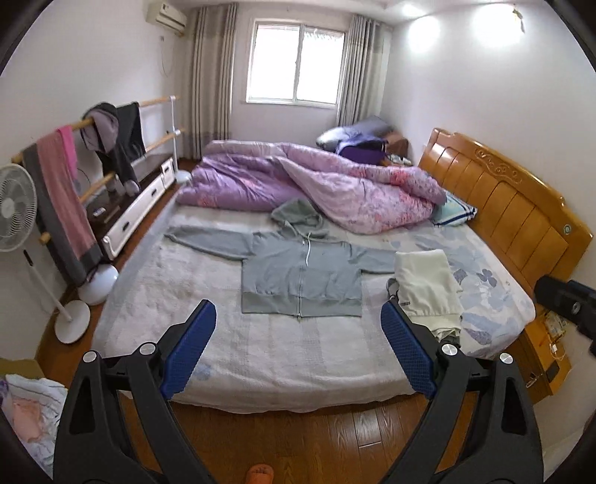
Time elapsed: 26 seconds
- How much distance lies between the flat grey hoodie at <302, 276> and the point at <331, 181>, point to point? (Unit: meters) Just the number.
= 0.659
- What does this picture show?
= A robot gripper faces a bed in a bedroom, with a zip-up hoodie spread out on top.
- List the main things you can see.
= Bed, hoodie, quilt, fan, clothes rack, curtains, window, robot gripper
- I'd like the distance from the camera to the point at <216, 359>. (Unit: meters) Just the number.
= 0.561
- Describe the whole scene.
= This is a bedroom with white walls, a wooden floor and a bed with a wooden headboard. A grey-green hoodie lies spread out on the bed in front of a rumpled purple and pink quilt. A white fan and a rack of hanging clothes stand on the left, and a bright window with curtains is at the back.
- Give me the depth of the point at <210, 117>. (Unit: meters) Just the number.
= 2.875
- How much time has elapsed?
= 26 seconds have elapsed.
